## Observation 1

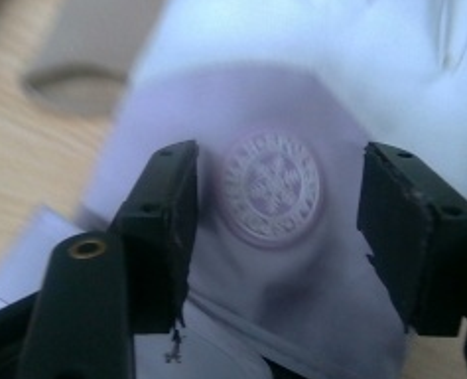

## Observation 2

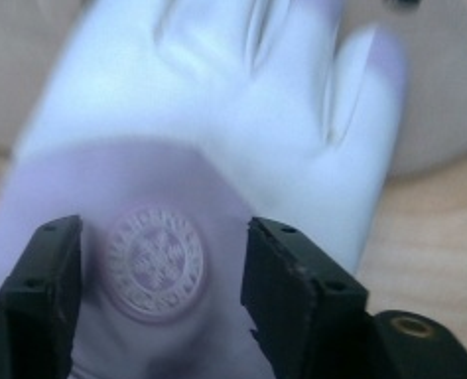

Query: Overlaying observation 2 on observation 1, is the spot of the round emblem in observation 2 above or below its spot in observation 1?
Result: below
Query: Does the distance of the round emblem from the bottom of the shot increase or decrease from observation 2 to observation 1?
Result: increase
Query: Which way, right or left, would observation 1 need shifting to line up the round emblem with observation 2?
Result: left
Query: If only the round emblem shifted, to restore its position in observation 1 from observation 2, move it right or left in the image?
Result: right
